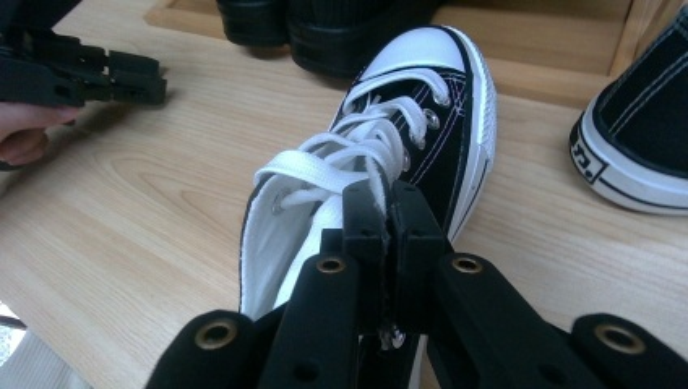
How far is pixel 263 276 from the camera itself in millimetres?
143

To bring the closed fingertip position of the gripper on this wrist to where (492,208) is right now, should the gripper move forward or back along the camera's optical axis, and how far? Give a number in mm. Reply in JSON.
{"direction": "forward", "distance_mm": 88}

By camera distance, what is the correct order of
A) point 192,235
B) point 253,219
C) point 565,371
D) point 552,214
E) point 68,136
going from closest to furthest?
1. point 565,371
2. point 253,219
3. point 552,214
4. point 192,235
5. point 68,136

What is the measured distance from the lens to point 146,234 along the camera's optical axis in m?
0.253

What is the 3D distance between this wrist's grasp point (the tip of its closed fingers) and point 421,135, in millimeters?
62

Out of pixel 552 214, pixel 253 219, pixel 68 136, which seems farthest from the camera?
pixel 68 136

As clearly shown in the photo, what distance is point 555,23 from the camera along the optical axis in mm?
248

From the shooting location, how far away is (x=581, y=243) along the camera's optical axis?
180 mm

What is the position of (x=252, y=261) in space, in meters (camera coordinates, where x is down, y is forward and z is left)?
(0.027, 0.139, 0.036)

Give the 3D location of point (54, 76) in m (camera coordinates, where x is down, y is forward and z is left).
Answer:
(-0.083, 0.247, 0.204)

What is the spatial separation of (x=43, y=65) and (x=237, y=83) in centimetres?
13.3

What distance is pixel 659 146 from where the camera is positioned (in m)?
0.143

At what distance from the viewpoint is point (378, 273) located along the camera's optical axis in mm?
81

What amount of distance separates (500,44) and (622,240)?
0.154 metres

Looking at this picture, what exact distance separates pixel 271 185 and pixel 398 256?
0.218 feet

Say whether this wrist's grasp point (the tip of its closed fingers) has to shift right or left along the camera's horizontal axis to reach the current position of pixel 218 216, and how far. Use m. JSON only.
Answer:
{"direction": "left", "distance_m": 0.096}

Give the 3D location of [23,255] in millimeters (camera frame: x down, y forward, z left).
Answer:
(48, 272, 248)

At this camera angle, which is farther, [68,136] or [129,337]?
[68,136]

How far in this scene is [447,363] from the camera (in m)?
0.070

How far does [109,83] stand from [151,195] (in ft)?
0.320

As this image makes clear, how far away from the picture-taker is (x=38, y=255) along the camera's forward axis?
0.268 metres

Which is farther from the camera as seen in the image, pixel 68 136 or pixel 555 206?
pixel 68 136

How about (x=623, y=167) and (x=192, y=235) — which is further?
(x=192, y=235)

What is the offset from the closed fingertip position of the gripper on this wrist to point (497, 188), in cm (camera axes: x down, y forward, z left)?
(-0.9, 9.3, -8.1)

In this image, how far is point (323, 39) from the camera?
0.231 meters

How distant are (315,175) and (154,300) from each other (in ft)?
0.547

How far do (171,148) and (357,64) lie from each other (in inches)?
6.59
